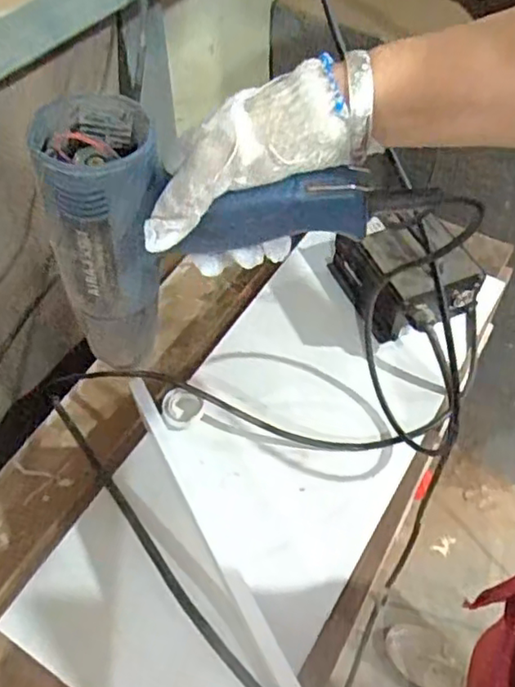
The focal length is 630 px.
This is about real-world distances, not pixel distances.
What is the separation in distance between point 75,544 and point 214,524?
123 millimetres

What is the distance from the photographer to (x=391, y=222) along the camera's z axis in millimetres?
378

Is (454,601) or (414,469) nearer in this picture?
(414,469)

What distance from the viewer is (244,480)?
579 millimetres

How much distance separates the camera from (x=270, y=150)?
1.112ft

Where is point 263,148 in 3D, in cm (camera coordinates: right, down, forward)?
(0.3, -10.4, 33.8)

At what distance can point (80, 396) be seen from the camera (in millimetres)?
698

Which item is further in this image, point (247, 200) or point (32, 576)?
point (32, 576)

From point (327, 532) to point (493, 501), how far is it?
81.6 centimetres

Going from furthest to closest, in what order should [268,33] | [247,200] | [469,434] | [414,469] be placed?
1. [469,434]
2. [268,33]
3. [414,469]
4. [247,200]

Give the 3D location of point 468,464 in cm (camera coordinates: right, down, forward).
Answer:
(42.3, 24.4, 126.8)

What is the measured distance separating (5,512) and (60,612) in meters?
0.157

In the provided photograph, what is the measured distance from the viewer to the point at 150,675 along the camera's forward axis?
48.2cm

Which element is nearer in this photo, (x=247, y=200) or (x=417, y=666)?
(x=247, y=200)

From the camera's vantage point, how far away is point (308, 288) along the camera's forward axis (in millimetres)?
696

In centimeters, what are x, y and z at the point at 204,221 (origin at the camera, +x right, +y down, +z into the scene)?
(-3.2, -7.4, 38.0)

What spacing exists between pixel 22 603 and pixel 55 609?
30 millimetres

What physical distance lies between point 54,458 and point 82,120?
39.2cm

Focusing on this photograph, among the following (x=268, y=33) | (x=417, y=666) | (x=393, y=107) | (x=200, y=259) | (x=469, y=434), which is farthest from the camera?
(x=469, y=434)

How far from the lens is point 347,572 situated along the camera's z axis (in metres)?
0.529

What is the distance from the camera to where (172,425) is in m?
0.610

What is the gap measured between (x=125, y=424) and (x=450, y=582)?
79.0 centimetres

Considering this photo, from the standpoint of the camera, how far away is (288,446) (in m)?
0.595
